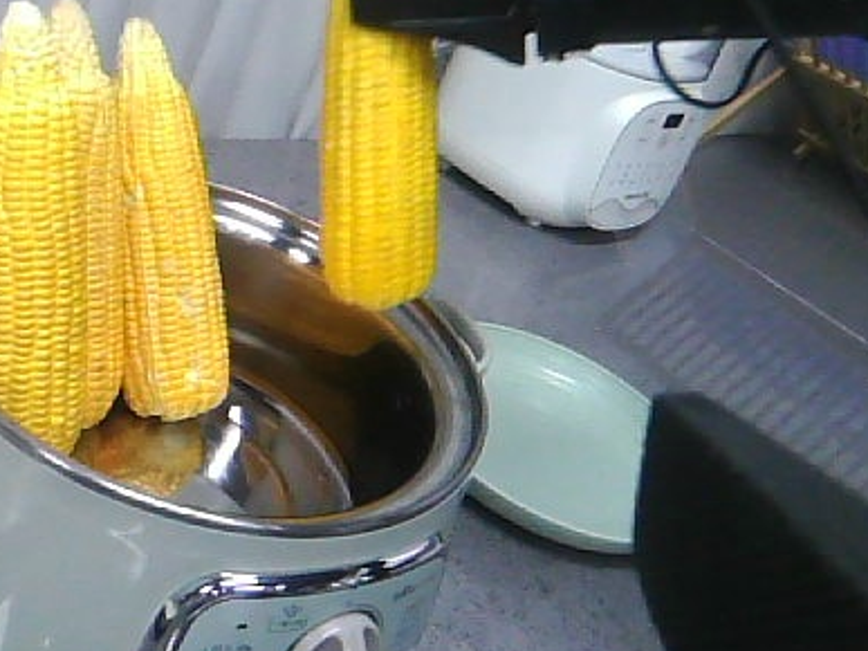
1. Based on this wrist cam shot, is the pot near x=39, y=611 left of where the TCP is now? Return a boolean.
true
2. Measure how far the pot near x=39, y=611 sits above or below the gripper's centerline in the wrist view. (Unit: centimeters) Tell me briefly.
I'd say 18.7 cm down.
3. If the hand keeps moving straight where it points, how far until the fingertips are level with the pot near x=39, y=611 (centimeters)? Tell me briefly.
About 19.4 cm along the axis.
